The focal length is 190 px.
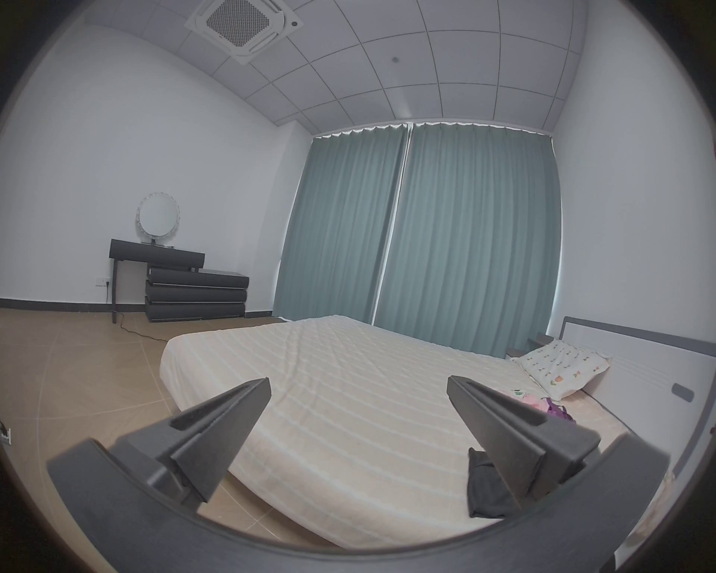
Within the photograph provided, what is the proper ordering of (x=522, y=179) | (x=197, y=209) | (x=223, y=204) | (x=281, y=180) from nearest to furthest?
1. (x=522, y=179)
2. (x=197, y=209)
3. (x=223, y=204)
4. (x=281, y=180)

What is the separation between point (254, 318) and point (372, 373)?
2232mm

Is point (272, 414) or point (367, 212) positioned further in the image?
point (367, 212)

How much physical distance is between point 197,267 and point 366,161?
2.377m

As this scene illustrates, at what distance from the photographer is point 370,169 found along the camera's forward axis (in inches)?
86.32

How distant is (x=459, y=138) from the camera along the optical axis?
174.0 centimetres

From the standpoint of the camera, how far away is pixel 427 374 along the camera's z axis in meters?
0.895

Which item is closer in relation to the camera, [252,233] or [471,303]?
[471,303]

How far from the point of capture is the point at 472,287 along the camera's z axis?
1.707 m

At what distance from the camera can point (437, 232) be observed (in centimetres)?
185.7

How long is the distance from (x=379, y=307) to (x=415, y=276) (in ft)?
1.695

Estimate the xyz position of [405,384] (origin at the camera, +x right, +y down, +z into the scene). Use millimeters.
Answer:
(207, 418, 760)

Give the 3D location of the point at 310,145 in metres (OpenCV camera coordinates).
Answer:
(-0.741, -2.225, 2.590)

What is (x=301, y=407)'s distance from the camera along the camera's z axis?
50.1 cm

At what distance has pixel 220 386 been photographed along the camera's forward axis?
47.2 centimetres

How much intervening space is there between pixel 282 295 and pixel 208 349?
2.092 m

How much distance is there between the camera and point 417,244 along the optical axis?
1.940 m

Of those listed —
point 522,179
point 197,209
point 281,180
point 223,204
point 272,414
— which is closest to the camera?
point 272,414

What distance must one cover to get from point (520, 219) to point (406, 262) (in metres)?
1.280

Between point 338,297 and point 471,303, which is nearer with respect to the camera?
point 471,303

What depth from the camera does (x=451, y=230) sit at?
5.915ft

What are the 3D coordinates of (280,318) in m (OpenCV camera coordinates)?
(-1.105, 0.452, 2.683)

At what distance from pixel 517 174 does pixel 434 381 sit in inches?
87.41
